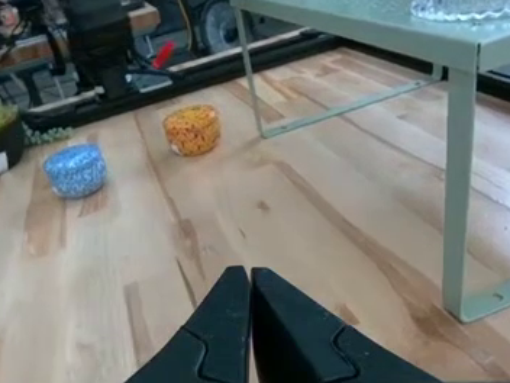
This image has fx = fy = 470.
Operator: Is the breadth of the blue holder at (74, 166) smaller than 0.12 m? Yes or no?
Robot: yes
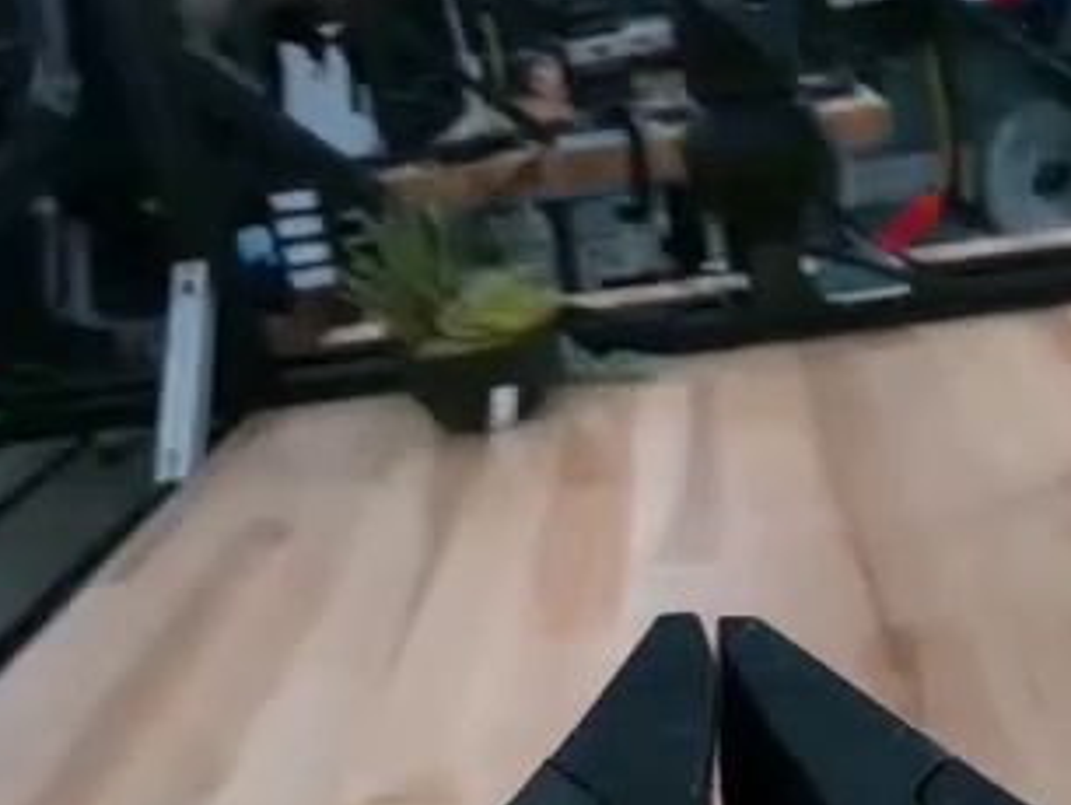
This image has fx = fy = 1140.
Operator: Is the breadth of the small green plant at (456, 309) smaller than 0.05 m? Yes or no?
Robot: no
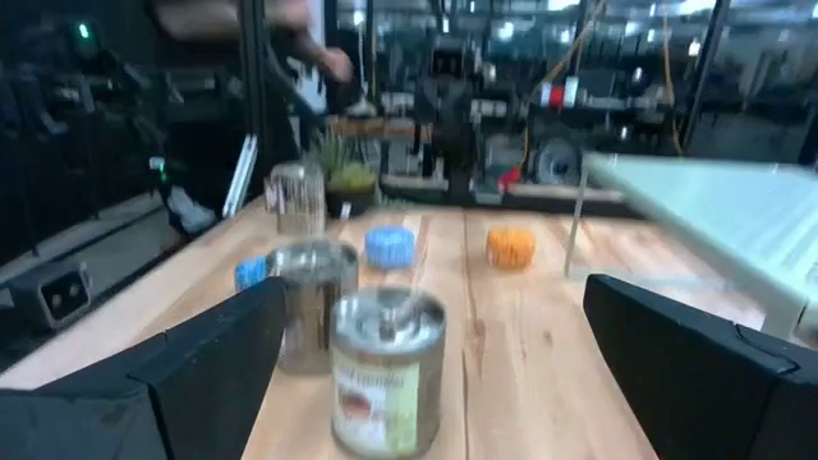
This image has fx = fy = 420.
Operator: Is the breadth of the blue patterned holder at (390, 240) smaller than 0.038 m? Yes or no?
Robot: no
